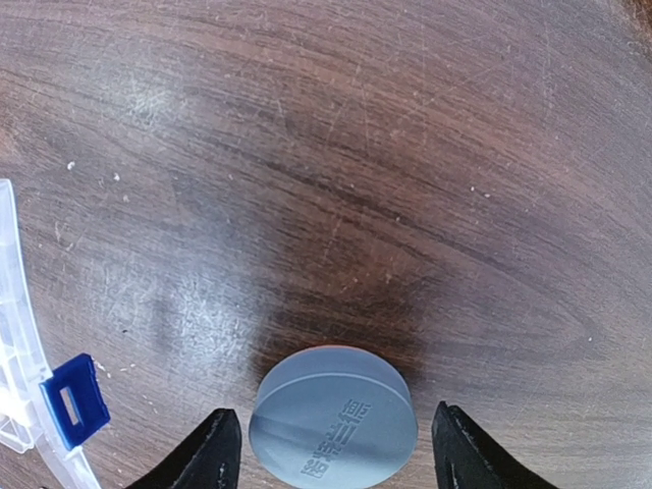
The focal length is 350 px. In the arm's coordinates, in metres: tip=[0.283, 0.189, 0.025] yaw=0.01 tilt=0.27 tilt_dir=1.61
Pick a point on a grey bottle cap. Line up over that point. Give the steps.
Grey bottle cap: pixel (333, 425)
Spot straight below the gripper: (336, 426)
Error right in the picture ≈ -0.001 m
Error up in the picture ≈ 0.005 m
Picture right, in the arm's axes = (cos(yaw), sin(yaw)) = (cos(0.01), sin(0.01)) = (1.000, 0.010)
Picture up, in the arm's axes = (-sin(yaw), cos(yaw)) = (-0.010, 1.000)
Move = error right × picture right + error up × picture up = -0.001 × (1.000, 0.010) + 0.005 × (-0.010, 1.000) = (-0.001, 0.005) m
Goal = tip + move = (0.283, 0.189) + (-0.001, 0.005) = (0.282, 0.194) m
Length of the move = √((-0.001)² + 0.005²) = 0.005 m
Lined up before moving (within 0.02 m)? 0.005 < 0.02, so yes
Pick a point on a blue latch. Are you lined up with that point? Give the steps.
Blue latch: pixel (73, 381)
Spot straight below the gripper: (336, 426)
Error right in the picture ≈ -0.074 m
Error up in the picture ≈ 0.019 m
Picture right, in the arm's axes = (cos(yaw), sin(yaw)) = (cos(0.01), sin(0.01)) = (1.000, 0.010)
Picture up, in the arm's axes = (-sin(yaw), cos(yaw)) = (-0.010, 1.000)
Move = error right × picture right + error up × picture up = -0.074 × (1.000, 0.010) + 0.019 × (-0.010, 1.000) = (-0.074, 0.018) m
Goal = tip + move = (0.283, 0.189) + (-0.074, 0.018) = (0.209, 0.207) m
Length of the move = √((-0.074)² + 0.018²) = 0.076 m
Lined up (within 0.02 m)? 0.076 ≥ 0.02, so no
